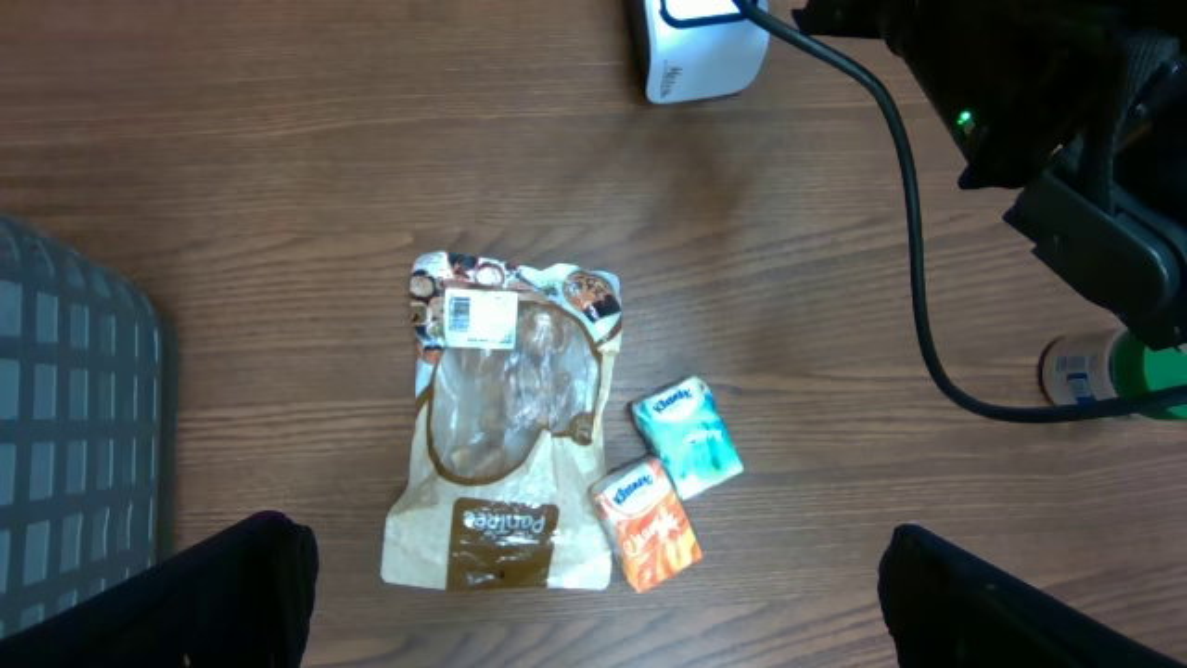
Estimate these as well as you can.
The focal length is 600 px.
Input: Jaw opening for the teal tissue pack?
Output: 5.4cm
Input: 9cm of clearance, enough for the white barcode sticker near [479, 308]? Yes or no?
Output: yes
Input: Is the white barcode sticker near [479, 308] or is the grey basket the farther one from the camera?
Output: the white barcode sticker
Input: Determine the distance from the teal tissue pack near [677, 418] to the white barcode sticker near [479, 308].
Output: 15.4cm
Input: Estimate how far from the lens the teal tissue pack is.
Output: 41.3cm
